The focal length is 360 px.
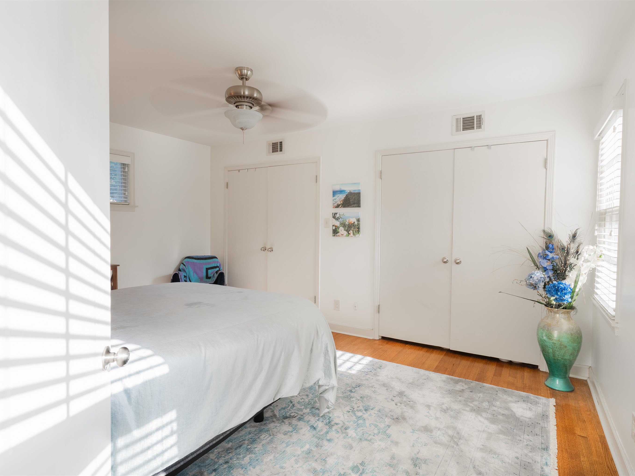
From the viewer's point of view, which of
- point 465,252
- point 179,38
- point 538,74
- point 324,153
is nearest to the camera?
point 179,38

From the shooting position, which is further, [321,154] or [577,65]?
[321,154]

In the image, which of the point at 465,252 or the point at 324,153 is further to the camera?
the point at 324,153

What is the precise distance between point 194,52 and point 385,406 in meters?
2.67

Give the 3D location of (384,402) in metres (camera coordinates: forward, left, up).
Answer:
(2.46, -0.46, -1.12)

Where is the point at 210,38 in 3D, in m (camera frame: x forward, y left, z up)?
(2.22, 0.66, 1.23)

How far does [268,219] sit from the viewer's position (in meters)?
4.70

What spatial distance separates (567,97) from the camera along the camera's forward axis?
2.98 m

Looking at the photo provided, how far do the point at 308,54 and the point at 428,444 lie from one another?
8.24ft

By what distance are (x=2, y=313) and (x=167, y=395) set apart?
93cm

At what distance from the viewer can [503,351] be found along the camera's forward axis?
3.28 m

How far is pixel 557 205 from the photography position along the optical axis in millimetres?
3006

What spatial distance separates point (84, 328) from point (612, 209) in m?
2.88

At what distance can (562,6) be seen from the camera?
75.0 inches

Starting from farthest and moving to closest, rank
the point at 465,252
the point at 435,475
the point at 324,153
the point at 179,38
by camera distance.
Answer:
1. the point at 324,153
2. the point at 465,252
3. the point at 179,38
4. the point at 435,475

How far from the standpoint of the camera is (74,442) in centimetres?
74

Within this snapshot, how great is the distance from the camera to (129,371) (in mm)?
1267

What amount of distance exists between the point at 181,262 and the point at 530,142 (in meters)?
4.22

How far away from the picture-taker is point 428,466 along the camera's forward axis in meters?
1.81

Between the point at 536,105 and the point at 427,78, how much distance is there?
1.07 metres

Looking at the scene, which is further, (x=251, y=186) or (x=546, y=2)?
(x=251, y=186)

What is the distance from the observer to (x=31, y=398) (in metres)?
0.60

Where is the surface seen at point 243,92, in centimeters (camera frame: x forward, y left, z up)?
(283, 58, 114)
